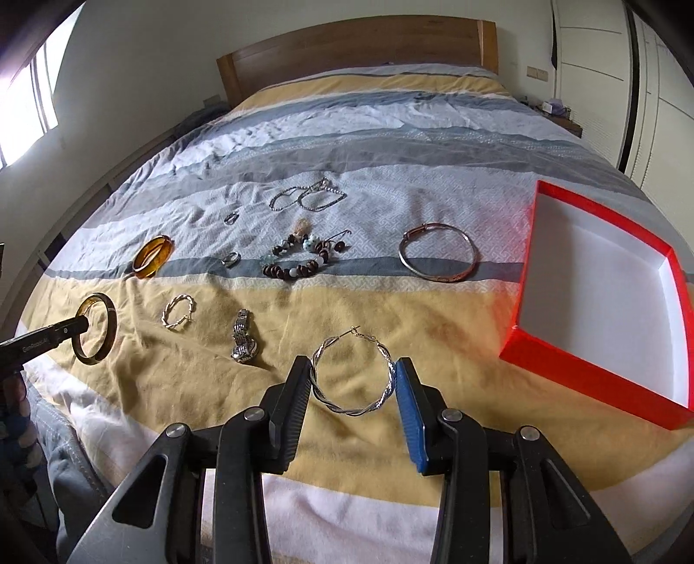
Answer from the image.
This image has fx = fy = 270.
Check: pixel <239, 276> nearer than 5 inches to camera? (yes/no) No
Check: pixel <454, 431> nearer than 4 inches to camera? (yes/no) Yes
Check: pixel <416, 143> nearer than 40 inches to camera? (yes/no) Yes
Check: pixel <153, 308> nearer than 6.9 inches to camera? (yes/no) No
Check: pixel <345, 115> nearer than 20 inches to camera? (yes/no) No
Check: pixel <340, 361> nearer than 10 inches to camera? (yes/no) Yes
